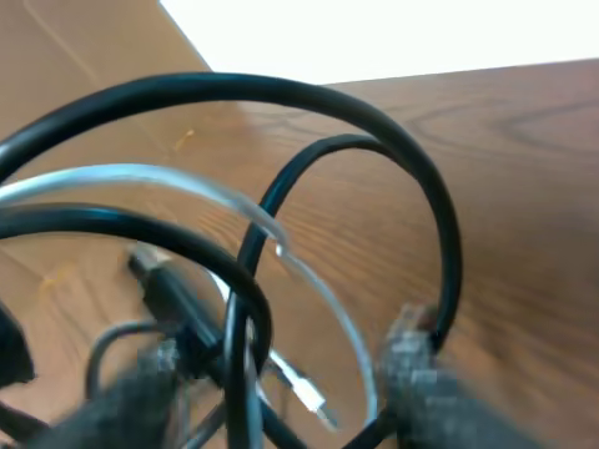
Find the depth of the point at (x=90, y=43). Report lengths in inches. The camera is 30.8 inches from the point at (x=90, y=43).
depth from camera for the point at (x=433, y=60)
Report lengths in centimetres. Maybe 55.5 centimetres.
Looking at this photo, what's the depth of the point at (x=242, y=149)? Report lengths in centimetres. Looks like 74.3 centimetres.
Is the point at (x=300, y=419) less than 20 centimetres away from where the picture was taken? no
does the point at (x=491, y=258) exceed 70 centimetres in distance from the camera no
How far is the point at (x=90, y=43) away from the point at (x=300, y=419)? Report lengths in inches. The distance is about 31.9 inches.
